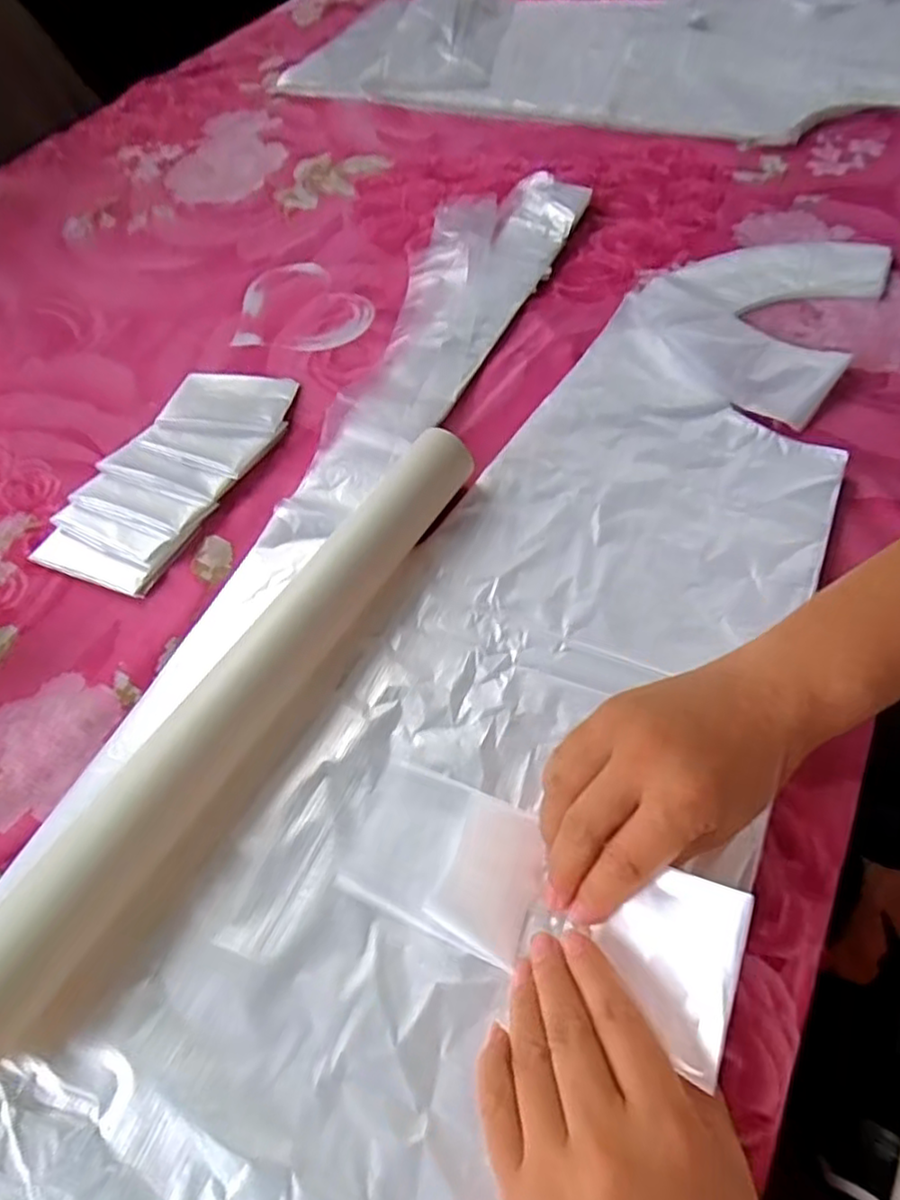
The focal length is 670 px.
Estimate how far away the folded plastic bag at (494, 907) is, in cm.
27.8
